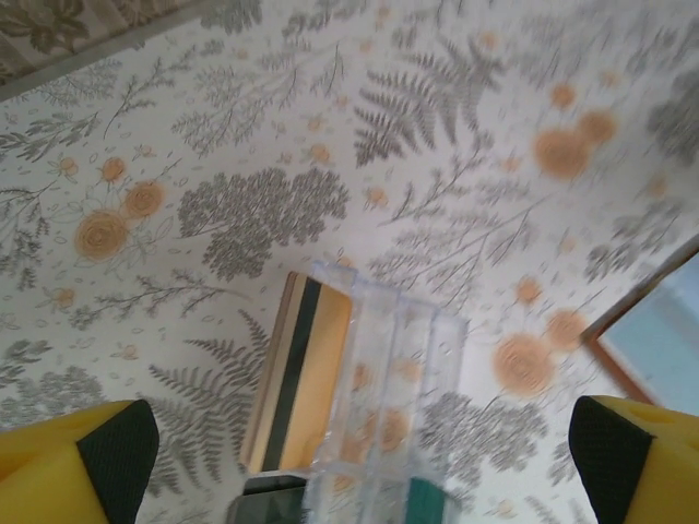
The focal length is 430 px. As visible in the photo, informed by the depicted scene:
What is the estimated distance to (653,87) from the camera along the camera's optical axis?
0.358 meters

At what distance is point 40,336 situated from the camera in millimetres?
303

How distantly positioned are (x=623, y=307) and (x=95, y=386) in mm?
380

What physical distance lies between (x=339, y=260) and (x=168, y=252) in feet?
0.423

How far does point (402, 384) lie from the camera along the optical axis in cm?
29.3

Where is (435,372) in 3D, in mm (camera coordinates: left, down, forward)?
(-57, 77, 295)

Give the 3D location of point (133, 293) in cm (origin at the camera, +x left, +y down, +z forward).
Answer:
(16.2, 2.2, 31.2)

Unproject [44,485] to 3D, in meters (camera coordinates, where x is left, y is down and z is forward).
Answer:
(0.047, 0.034, 0.064)

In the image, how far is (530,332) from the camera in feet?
0.994

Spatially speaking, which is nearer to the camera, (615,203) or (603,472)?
(603,472)

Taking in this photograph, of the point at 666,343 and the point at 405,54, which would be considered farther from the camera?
the point at 405,54

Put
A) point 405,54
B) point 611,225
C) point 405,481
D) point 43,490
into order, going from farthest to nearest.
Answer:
1. point 405,54
2. point 611,225
3. point 405,481
4. point 43,490

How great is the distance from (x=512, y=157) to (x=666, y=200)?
4.86 inches

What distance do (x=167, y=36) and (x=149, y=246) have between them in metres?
0.197

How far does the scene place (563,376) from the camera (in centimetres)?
29.4

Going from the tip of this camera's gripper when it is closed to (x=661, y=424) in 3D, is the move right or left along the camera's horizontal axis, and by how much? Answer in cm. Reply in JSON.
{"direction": "right", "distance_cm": 5.2}

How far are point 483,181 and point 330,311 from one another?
192mm

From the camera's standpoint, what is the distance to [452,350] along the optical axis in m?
0.299

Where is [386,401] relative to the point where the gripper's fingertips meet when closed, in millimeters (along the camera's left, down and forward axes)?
(-21, 60, 197)

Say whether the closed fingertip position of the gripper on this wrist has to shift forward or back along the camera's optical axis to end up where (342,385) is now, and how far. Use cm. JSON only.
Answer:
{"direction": "forward", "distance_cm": 19.6}

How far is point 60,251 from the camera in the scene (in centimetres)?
32.1

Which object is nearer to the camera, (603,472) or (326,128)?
(603,472)

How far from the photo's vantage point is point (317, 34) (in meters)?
0.375

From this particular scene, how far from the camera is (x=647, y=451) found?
0.229 feet

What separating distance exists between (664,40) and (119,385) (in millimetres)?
525

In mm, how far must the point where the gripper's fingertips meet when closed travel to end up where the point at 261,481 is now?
114

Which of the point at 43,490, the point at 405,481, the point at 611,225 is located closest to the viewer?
the point at 43,490
